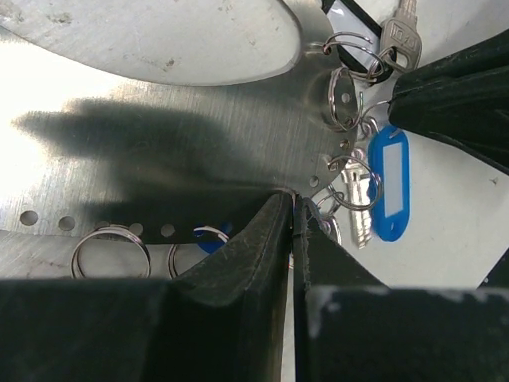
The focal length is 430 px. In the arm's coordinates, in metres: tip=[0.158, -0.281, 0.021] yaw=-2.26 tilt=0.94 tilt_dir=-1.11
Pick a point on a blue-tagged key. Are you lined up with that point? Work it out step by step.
Blue-tagged key: at (389, 179)
Spot straight below the gripper: (277, 199)
Gap right in the picture ≈ 0.050 m
Gap up in the picture ≈ 0.006 m
Picture right, in the arm's axes = (cos(yaw), sin(yaw)) = (cos(-2.26), sin(-2.26)) = (-0.636, -0.772)
Picture up, in the arm's axes = (-sin(yaw), cos(yaw)) = (0.772, -0.636)
Move = gap right * picture right + gap up * picture up = 0.050 * (-0.636, -0.772) + 0.006 * (0.772, -0.636) = (-0.027, -0.042) m
Target = tip + move = (0.158, -0.281) + (-0.027, -0.042) = (0.131, -0.323) m
Distance to move = sqrt((-0.027)^2 + (-0.042)^2) = 0.050 m
Lined up (within 0.02 m)? 0.050 >= 0.02, so no
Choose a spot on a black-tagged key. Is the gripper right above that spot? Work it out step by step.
Black-tagged key: at (346, 19)
Spot straight below the gripper: (277, 199)
Gap right in the picture ≈ 0.027 m
Gap up in the picture ≈ 0.069 m
Picture right, in the arm's axes = (cos(yaw), sin(yaw)) = (cos(-2.26), sin(-2.26)) = (-0.636, -0.772)
Picture up, in the arm's axes = (-sin(yaw), cos(yaw)) = (0.772, -0.636)
Move = gap right * picture right + gap up * picture up = 0.027 * (-0.636, -0.772) + 0.069 * (0.772, -0.636) = (0.036, -0.065) m
Target = tip + move = (0.158, -0.281) + (0.036, -0.065) = (0.194, -0.346) m
Distance to move = sqrt(0.036^2 + (-0.065)^2) = 0.074 m
Lined up (within 0.02 m)? 0.074 >= 0.02, so no
